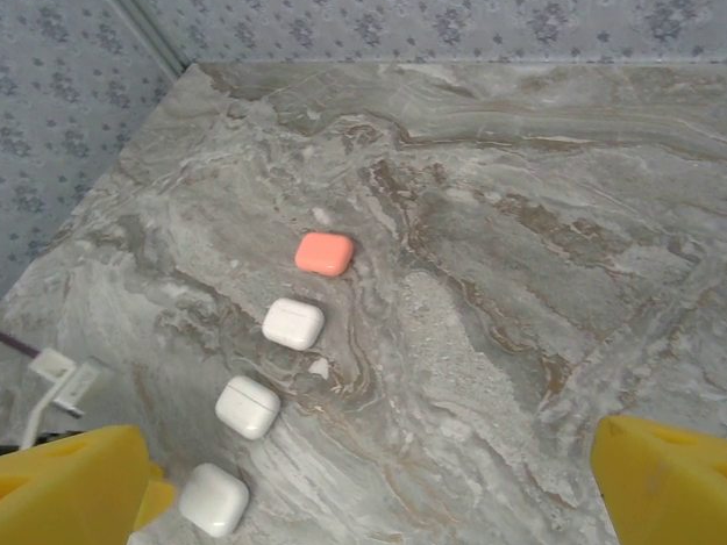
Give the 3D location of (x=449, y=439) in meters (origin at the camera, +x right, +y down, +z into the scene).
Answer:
(0.066, 0.129, 0.349)

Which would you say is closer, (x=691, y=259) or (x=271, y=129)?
(x=691, y=259)

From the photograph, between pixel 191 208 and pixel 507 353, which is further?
pixel 191 208

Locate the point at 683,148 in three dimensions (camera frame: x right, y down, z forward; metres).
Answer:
(0.288, -0.112, 0.403)

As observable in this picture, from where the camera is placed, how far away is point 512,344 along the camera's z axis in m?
0.368

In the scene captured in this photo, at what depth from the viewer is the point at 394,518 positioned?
334 mm

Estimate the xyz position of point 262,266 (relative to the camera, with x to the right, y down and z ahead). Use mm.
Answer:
(-112, -7, 504)

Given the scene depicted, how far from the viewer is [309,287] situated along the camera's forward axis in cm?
46.7

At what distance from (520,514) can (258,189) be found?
17.53 inches

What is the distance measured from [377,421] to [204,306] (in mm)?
244

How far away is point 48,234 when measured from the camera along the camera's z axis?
0.735 meters

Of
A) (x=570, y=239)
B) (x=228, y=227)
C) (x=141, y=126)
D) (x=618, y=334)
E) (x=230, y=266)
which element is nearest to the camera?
(x=618, y=334)

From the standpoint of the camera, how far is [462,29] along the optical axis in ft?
1.794

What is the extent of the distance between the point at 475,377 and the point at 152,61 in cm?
80.6

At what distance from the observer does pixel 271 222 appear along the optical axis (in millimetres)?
534

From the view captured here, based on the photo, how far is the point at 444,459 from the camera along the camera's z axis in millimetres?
343

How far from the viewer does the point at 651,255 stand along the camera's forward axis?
1.200 ft

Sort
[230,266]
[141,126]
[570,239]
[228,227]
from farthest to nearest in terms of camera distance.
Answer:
1. [141,126]
2. [228,227]
3. [230,266]
4. [570,239]

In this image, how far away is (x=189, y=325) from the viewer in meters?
0.497

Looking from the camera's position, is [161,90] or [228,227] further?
[161,90]

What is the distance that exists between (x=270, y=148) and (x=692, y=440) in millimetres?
592

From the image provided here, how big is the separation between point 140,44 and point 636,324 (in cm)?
87.2

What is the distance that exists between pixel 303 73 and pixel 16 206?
0.482m
